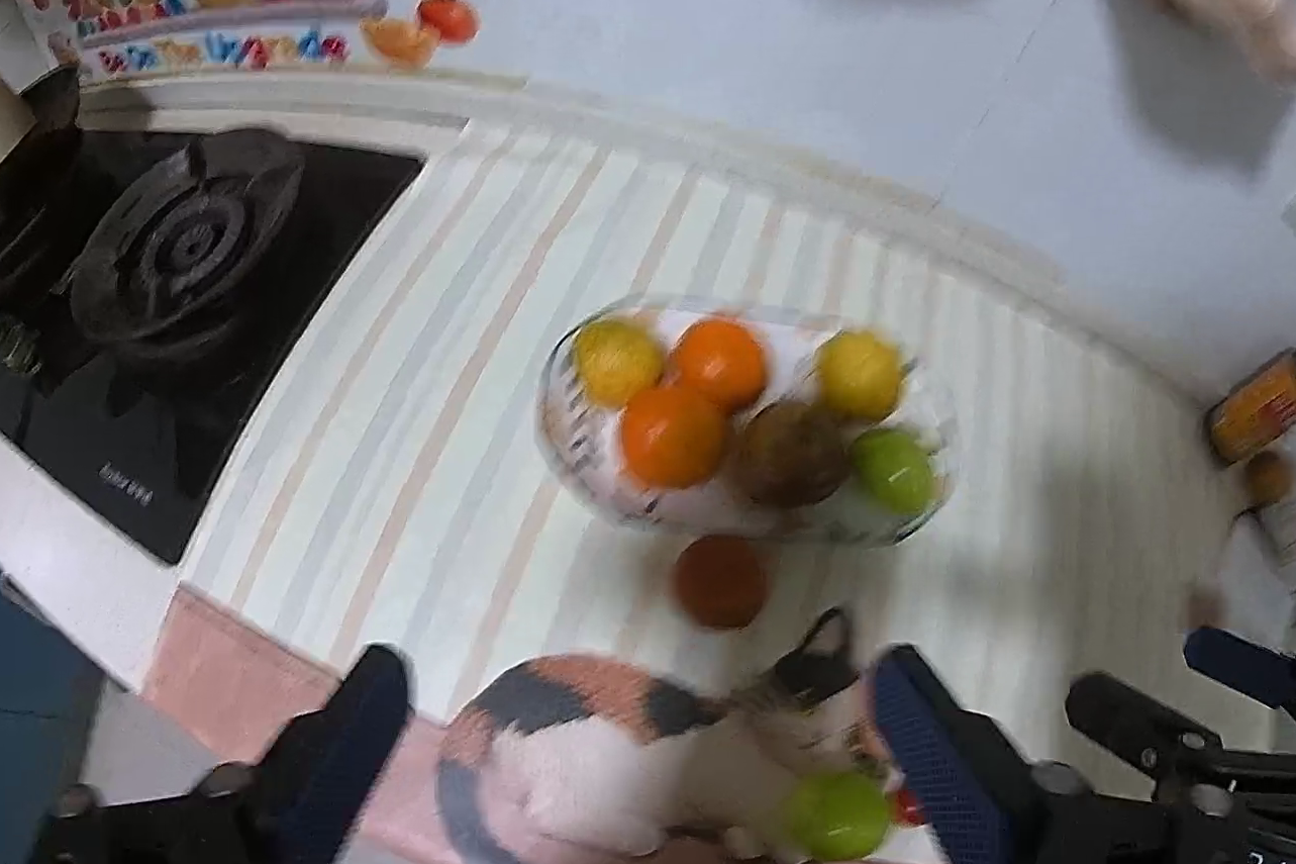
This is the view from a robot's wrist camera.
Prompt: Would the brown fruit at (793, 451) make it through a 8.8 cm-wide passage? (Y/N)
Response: Y

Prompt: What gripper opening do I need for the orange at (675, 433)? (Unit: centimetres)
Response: About 6.0 cm

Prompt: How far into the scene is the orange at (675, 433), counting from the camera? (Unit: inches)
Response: About 13.2 in

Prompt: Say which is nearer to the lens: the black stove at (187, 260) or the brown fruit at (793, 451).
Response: The brown fruit

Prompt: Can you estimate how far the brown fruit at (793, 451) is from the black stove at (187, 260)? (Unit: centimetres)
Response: About 51.4 cm

